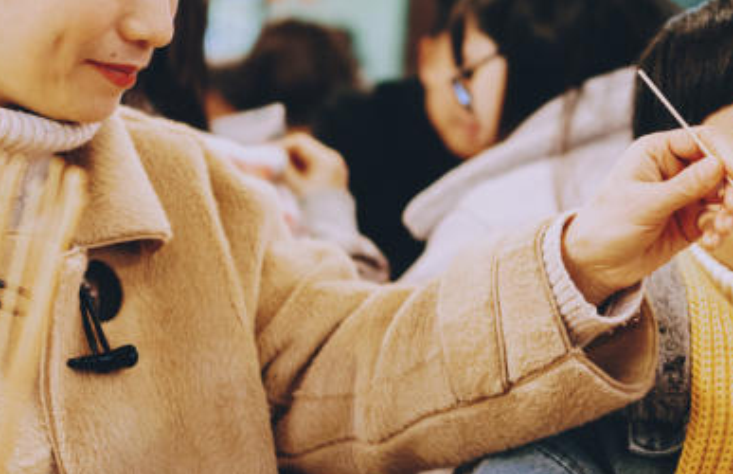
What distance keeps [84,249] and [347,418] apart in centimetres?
30

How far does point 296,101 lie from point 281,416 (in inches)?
104

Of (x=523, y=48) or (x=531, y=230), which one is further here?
(x=523, y=48)

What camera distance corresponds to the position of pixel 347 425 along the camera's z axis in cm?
145

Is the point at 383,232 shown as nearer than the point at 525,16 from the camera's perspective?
No

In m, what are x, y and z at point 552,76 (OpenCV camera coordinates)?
(0.28, -0.25, 2.42)

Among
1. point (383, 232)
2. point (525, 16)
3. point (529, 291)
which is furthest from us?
point (383, 232)

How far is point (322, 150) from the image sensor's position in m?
2.91

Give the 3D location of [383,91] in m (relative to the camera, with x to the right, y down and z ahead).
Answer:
(0.04, -0.33, 3.60)

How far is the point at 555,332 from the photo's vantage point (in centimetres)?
129

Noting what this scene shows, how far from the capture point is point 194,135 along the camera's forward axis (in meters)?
1.57

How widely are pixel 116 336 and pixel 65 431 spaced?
0.36 ft

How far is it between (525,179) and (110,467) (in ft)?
3.79

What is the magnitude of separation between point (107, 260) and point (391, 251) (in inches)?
79.7

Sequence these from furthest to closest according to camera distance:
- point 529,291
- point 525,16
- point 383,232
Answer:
1. point 383,232
2. point 525,16
3. point 529,291

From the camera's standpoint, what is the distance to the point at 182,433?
1.38 meters

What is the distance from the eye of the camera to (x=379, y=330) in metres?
1.43

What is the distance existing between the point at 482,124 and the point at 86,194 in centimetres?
139

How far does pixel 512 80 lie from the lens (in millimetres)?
2450

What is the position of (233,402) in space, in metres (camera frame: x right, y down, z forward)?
(-0.12, 0.15, 1.43)

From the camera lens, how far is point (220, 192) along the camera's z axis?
1.55m

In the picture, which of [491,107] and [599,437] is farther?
[491,107]

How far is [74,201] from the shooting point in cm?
78
